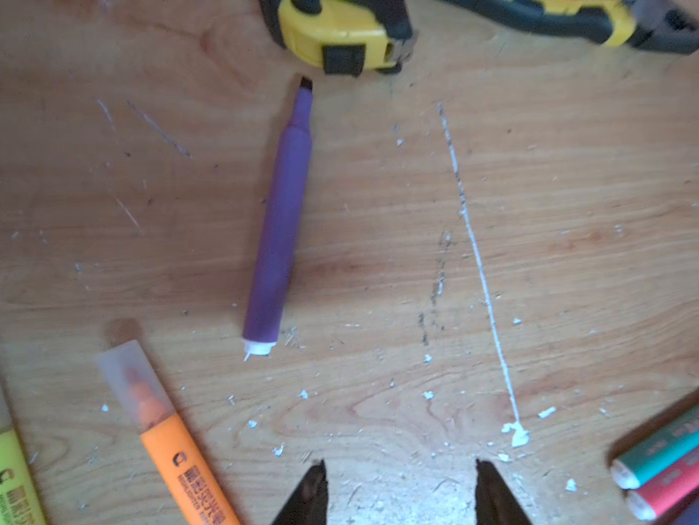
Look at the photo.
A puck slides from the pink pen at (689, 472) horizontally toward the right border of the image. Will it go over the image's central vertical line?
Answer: no
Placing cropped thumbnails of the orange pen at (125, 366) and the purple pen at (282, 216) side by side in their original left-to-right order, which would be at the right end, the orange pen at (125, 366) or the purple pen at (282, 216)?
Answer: the purple pen
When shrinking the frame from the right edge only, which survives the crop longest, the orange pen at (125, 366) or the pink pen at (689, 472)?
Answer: the orange pen
